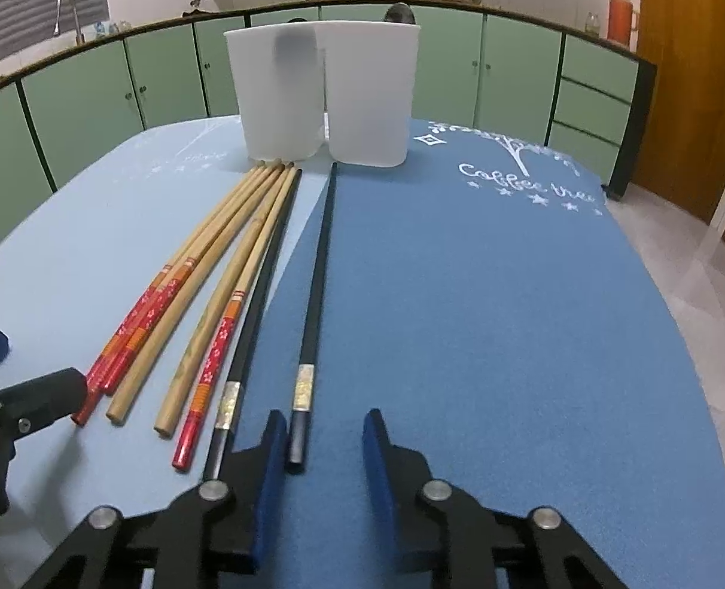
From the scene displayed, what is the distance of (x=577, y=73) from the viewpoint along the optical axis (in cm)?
124.0

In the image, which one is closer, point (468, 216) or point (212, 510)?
point (212, 510)

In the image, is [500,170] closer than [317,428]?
No

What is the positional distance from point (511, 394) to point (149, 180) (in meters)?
0.331

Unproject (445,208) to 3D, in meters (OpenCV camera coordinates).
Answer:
(0.058, -0.059, 0.244)

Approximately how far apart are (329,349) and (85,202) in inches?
11.73

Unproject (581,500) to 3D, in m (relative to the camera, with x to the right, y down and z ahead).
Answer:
(0.084, 0.072, 0.102)

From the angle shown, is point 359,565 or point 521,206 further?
point 521,206

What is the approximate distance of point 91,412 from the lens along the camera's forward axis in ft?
0.388

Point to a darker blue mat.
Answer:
(503, 301)

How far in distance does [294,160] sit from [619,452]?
0.307 meters

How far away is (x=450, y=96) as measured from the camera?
5.267 ft

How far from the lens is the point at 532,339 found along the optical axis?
160 millimetres

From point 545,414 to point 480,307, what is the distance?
63 millimetres

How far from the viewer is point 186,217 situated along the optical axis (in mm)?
231

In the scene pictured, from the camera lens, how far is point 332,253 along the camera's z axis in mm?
200

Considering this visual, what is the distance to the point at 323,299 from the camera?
6.82 inches

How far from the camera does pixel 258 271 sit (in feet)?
0.617
